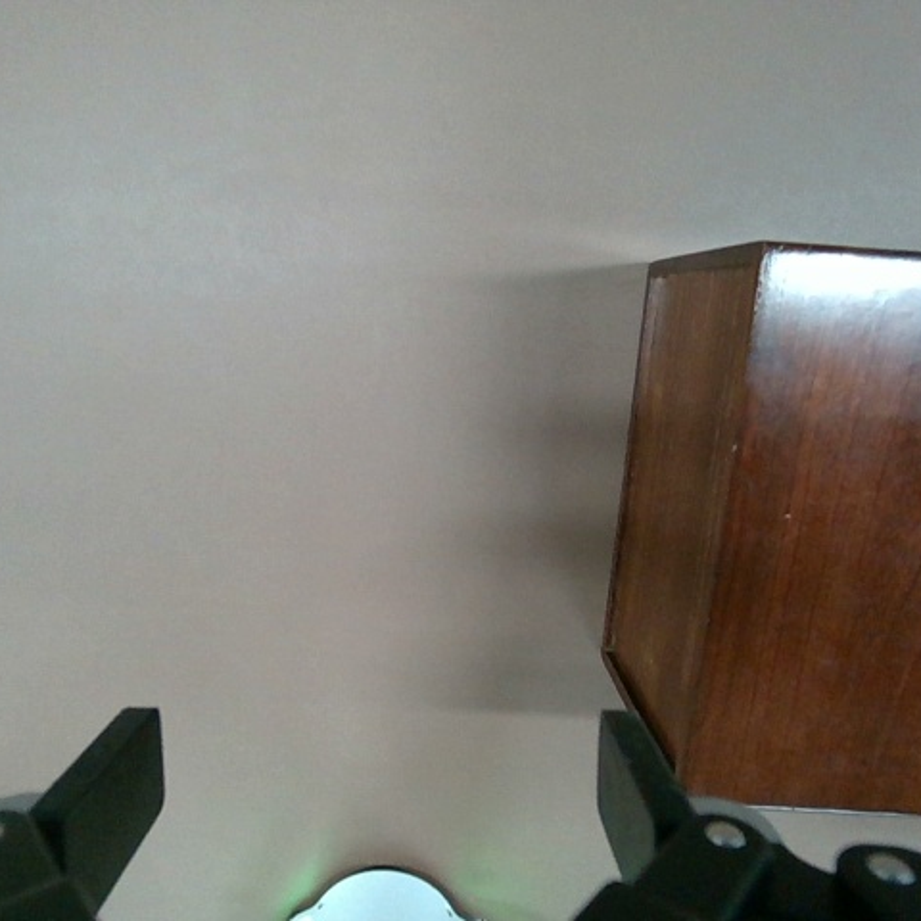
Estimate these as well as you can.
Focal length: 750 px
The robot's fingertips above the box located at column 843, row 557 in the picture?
no

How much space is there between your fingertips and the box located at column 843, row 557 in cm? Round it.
37

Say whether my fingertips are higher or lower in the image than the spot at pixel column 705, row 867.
higher

